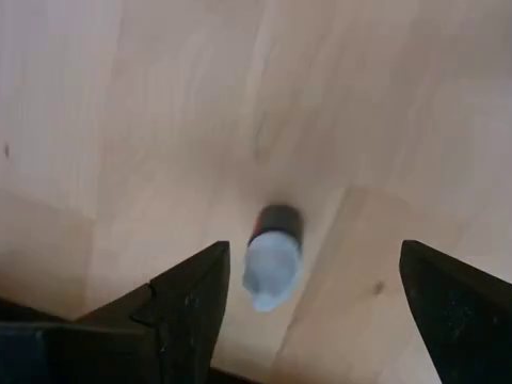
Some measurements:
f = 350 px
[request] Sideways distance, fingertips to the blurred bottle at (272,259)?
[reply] 1.0 centimetres to the left
